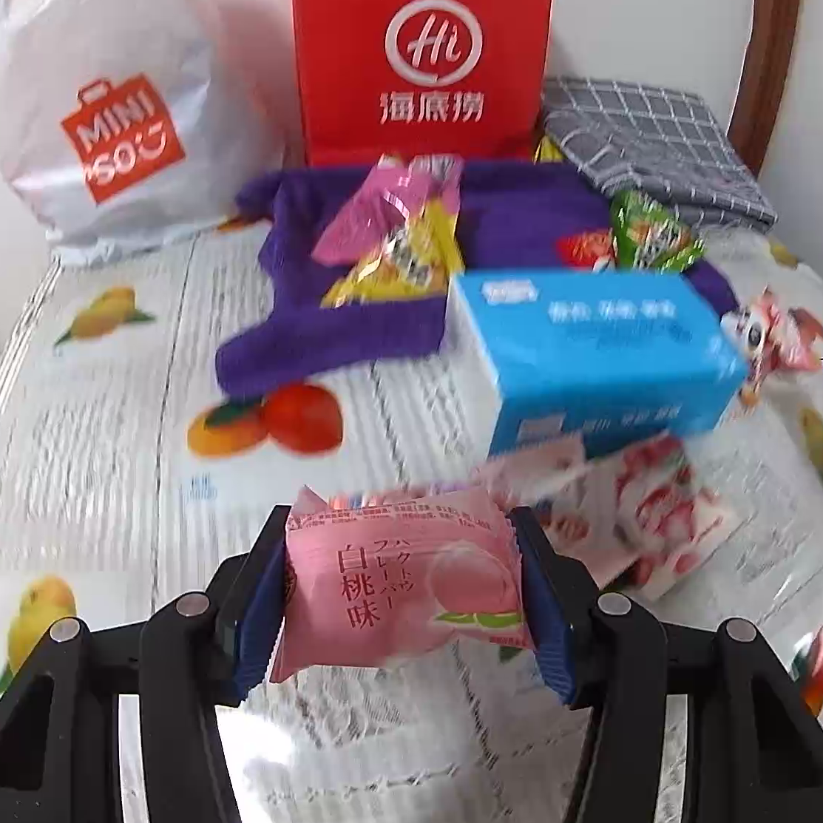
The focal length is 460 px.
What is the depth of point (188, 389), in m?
0.244
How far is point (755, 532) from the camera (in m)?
0.186
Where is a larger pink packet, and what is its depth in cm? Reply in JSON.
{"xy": [382, 583], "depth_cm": 9.0}
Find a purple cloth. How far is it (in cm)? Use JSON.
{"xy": [514, 205], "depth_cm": 38.7}
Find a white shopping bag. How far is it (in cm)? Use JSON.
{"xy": [128, 135], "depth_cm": 26.5}
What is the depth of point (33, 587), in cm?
15.8
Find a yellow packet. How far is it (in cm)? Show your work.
Pixel: (415, 262)
Opposite edges: (377, 248), (421, 297)
Size in pixels = √((421 - 377)² + (297 - 248)²) = 66 px
True size ≈ 3.8 cm
Distance = focal length · true size / size in pixels = 460 · 3.8 / 66 = 26.5 cm
